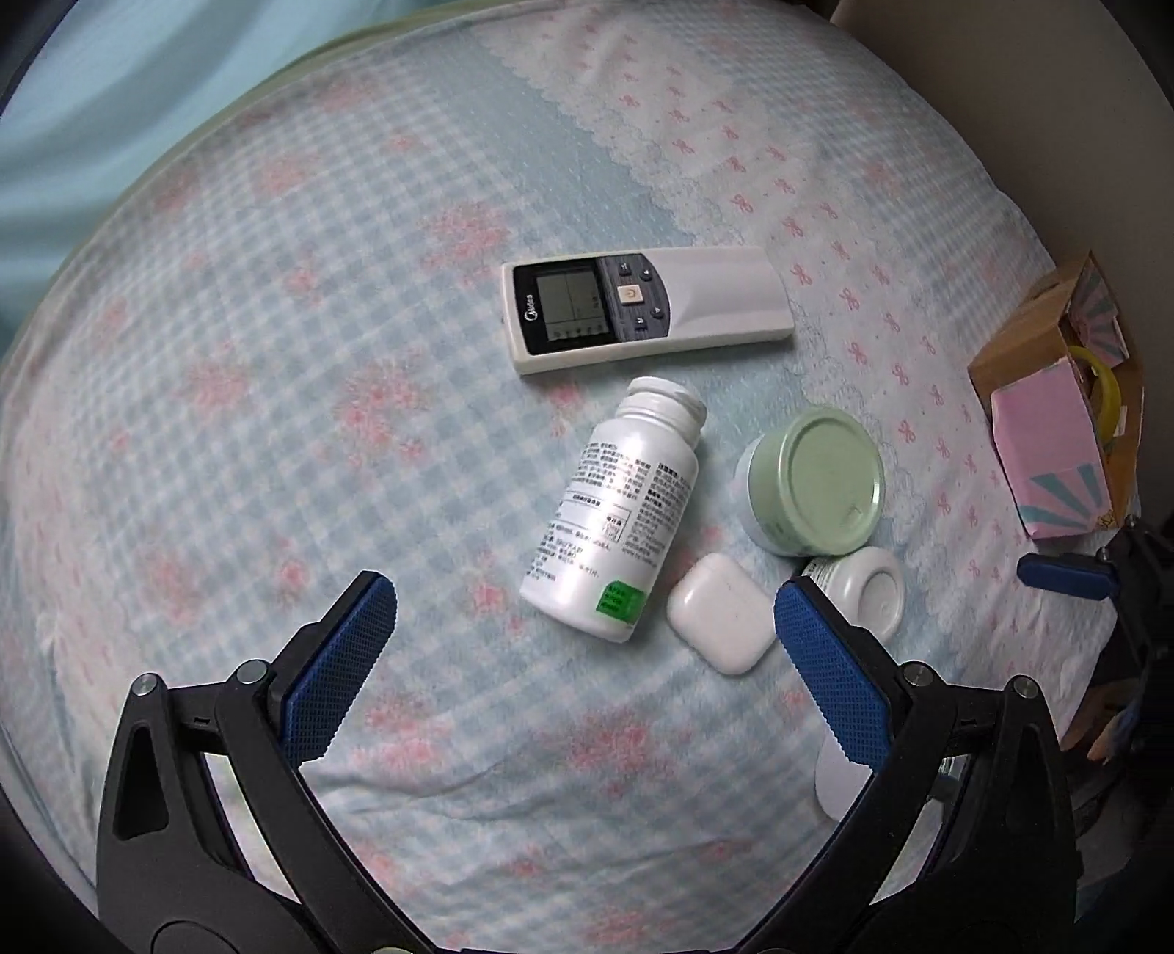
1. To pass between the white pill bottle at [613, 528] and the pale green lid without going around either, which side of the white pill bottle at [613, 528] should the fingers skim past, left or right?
Right
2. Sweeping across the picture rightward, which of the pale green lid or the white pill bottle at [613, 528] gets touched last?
The pale green lid
